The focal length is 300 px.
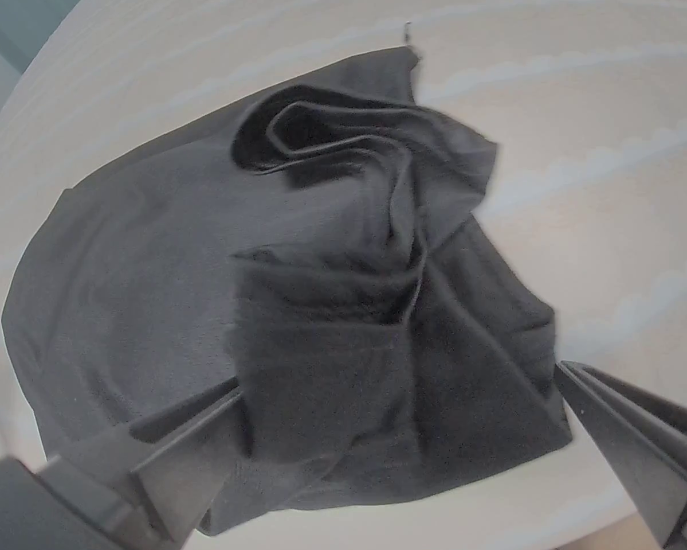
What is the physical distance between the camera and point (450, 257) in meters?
0.12

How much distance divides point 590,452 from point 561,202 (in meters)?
0.12

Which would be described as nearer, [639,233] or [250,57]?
[639,233]

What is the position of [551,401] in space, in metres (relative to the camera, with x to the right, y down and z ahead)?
(0.077, 0.053, 0.095)

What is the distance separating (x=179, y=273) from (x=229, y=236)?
0.107 feet

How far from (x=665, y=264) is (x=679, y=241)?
1.9cm

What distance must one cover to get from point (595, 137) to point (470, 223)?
94mm

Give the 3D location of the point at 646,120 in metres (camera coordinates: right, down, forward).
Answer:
(0.180, -0.088, 0.103)

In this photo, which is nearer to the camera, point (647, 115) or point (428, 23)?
point (647, 115)

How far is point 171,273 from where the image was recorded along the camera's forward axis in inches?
5.44

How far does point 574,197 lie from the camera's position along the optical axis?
0.11 m

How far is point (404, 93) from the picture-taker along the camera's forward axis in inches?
5.22

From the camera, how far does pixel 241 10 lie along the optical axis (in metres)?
0.21

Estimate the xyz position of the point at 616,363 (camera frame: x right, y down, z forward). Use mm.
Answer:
(114, 44, 94)

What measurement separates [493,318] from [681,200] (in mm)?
134

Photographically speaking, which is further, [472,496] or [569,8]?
[569,8]

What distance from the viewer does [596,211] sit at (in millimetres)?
107

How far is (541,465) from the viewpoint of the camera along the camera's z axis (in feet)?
0.32

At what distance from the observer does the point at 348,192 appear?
12.6 centimetres

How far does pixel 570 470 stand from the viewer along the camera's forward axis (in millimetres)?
92

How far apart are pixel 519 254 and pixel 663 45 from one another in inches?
9.61
